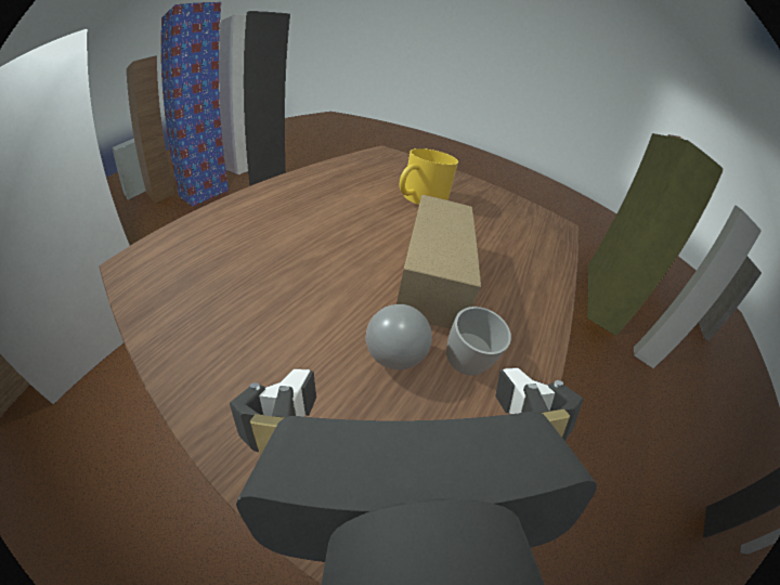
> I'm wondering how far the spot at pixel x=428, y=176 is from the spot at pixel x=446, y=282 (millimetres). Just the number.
280
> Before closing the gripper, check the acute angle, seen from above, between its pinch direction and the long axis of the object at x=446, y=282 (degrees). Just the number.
79
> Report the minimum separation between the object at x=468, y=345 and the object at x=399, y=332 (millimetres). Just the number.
19
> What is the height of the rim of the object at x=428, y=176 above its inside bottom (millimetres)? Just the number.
82
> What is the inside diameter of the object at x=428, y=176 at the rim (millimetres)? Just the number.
86
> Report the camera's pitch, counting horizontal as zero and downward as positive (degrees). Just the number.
43
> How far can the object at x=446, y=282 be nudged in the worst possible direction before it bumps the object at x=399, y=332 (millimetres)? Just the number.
20
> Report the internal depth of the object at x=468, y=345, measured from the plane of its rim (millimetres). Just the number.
35
